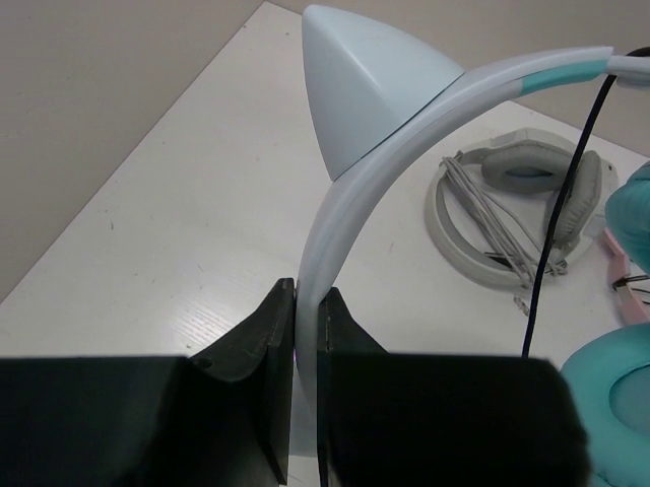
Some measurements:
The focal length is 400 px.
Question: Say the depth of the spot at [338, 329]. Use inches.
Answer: Roughly 3.9 inches from the viewpoint.

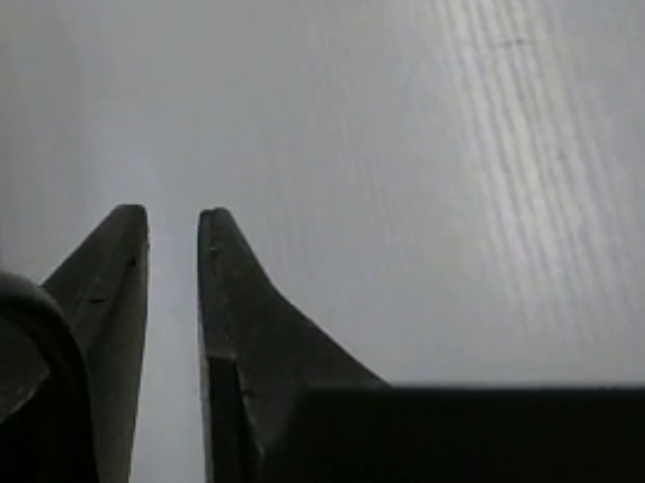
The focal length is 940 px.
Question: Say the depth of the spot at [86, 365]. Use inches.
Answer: Roughly 3.5 inches from the viewpoint.

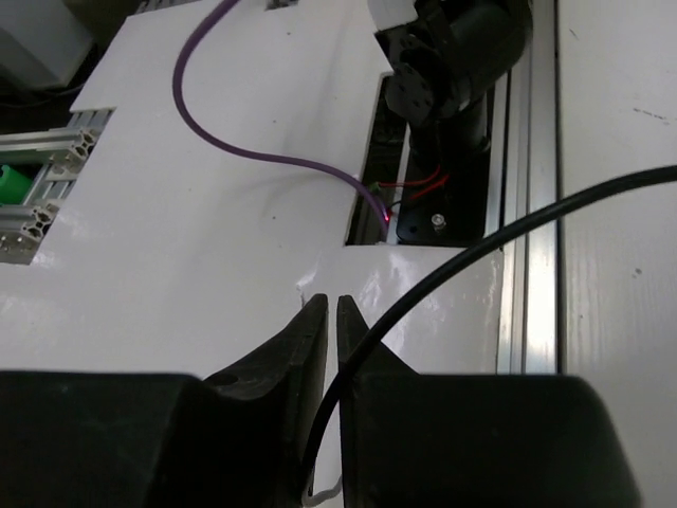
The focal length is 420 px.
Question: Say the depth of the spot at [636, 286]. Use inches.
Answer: Roughly 10.8 inches from the viewpoint.

